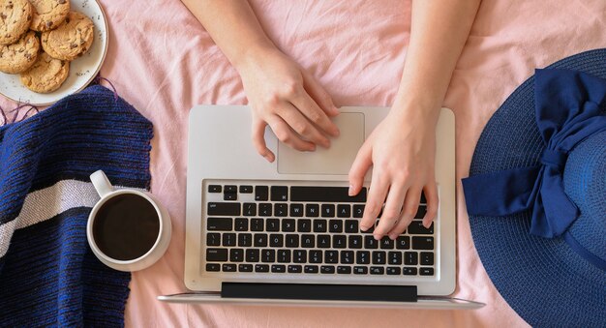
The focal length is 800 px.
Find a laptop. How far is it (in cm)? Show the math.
Position in the image: (306, 222)
Endpoints: (187, 195), (454, 253)
Size in pixels = sqrt((454 - 187)^2 + (253 - 195)^2) = 273 px
Real size: about 32.7 cm
Distance from the camera = focal length * real size / size in pixels = 800 * 32.7 / 273 = 95.8 cm
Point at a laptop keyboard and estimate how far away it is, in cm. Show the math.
Position in the image: (305, 233)
Endpoints: (204, 222), (435, 253)
Size in pixels = sqrt((435 - 204)^2 + (253 - 222)^2) = 233 px
Real size: about 27.8 cm
Distance from the camera = focal length * real size / size in pixels = 800 * 27.8 / 233 = 95.5 cm
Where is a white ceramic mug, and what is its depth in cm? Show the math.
Position in the image: (162, 225)
Endpoints: (91, 174), (153, 263)
Size in pixels = sqrt((153 - 91)^2 + (263 - 174)^2) = 108 px
Real size: about 12.8 cm
Distance from the camera = focal length * real size / size in pixels = 800 * 12.8 / 108 = 94.8 cm
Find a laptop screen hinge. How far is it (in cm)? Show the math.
Position in the image: (319, 292)
Endpoints: (221, 288), (416, 294)
Size in pixels = sqrt((416 - 221)^2 + (294 - 288)^2) = 195 px
Real size: about 23.0 cm
Distance from the camera = focal length * real size / size in pixels = 800 * 23.0 / 195 = 94.4 cm
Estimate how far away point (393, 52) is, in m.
1.011
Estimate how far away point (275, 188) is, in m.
0.962
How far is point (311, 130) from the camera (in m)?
0.956
